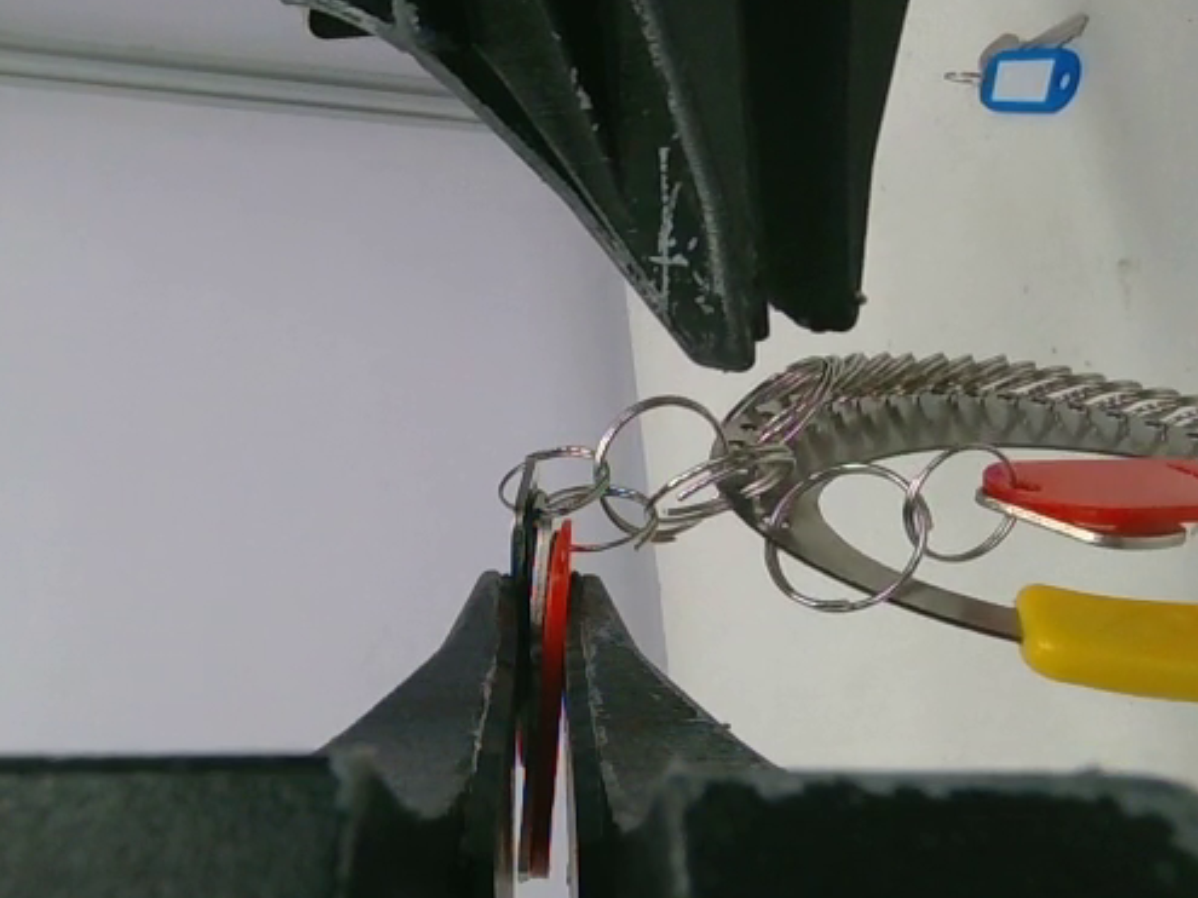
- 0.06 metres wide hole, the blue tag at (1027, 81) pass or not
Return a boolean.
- True
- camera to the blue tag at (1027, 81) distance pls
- The estimated depth of the blue tag at (1027, 81) from the camera is 14.0 inches.
